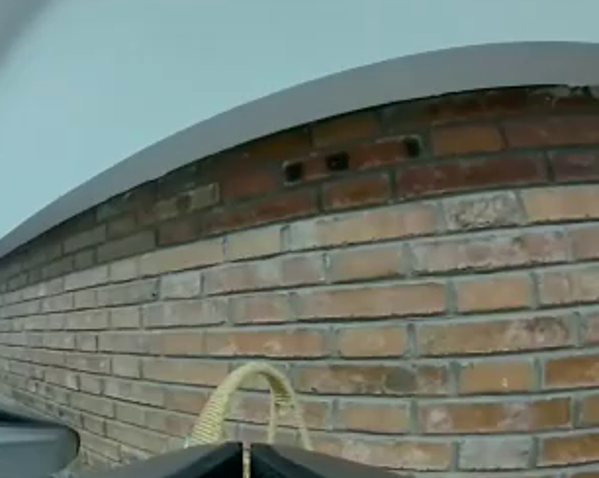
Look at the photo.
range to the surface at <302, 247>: 20in
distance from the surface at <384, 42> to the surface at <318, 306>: 15in
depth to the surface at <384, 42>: 14in
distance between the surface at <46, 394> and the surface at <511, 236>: 50in
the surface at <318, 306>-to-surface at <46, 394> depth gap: 8in
